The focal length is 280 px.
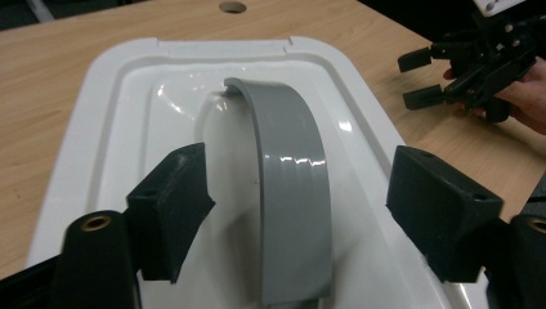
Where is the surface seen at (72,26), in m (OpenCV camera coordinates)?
(-0.298, -0.191, 0.412)

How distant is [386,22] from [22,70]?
57.6 cm

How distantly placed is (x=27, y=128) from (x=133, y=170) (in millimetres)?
244

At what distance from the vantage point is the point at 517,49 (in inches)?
11.09

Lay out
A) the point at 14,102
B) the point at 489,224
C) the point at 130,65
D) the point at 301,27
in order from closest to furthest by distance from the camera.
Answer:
the point at 489,224 < the point at 130,65 < the point at 14,102 < the point at 301,27

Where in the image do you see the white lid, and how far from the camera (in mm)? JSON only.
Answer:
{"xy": [128, 116], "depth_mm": 165}

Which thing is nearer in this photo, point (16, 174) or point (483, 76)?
point (16, 174)

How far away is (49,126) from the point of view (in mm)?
296

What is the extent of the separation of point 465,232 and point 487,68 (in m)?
0.310

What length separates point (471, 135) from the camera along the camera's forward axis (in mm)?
359

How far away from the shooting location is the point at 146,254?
2.62 inches

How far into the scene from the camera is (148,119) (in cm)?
16.6

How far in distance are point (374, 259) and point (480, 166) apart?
0.947ft

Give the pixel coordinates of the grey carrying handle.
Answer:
(290, 187)

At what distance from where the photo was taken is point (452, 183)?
0.234 ft

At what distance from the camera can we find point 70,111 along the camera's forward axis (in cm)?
31.2

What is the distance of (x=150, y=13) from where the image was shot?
45.7cm

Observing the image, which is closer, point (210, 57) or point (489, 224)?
point (489, 224)

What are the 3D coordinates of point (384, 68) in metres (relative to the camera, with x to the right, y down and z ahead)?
(0.173, -0.134, 0.433)
